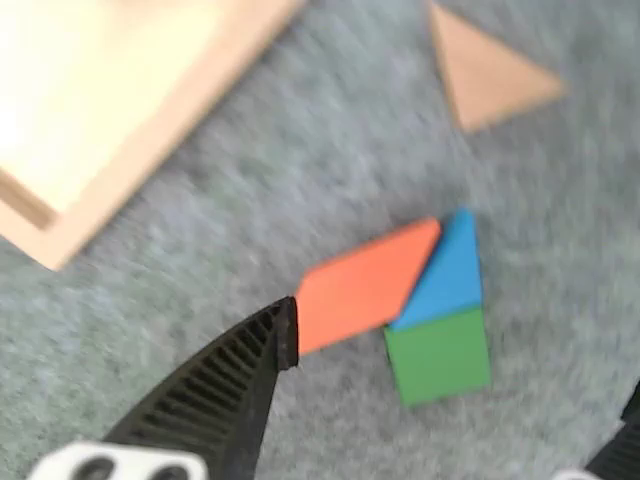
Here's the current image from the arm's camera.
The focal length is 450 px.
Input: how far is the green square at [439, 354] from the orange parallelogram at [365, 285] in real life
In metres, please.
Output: around 0.040 m
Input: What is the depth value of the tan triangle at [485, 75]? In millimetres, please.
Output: around 133 mm
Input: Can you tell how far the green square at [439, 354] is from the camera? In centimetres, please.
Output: around 16.6 cm
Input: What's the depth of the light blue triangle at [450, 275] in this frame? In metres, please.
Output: around 0.155 m
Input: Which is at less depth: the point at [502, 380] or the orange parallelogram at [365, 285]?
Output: the orange parallelogram at [365, 285]
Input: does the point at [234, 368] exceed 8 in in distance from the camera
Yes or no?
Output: no
